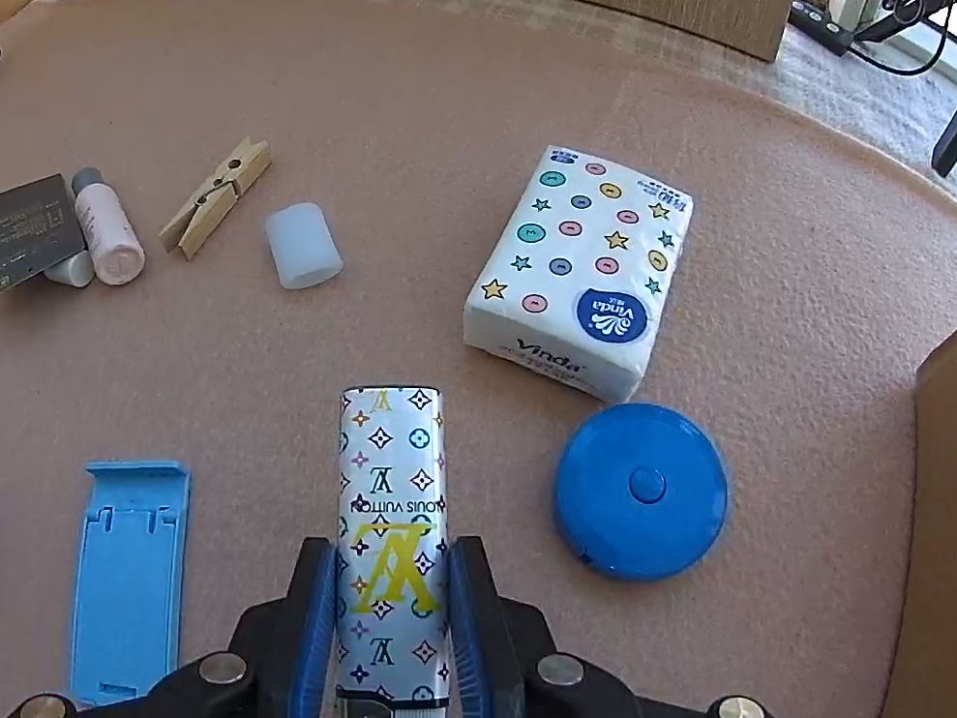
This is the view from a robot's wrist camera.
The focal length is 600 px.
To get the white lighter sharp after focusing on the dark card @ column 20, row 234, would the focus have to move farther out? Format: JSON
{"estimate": "no"}
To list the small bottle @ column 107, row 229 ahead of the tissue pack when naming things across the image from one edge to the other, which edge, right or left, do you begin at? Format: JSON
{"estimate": "left"}
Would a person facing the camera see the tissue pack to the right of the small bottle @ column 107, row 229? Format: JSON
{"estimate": "no"}
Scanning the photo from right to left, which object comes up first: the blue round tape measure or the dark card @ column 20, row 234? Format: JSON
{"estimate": "the blue round tape measure"}
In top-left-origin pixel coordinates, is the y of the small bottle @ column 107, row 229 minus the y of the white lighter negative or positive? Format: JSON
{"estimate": "negative"}
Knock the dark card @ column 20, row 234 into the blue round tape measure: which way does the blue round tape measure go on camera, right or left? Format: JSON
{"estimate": "right"}
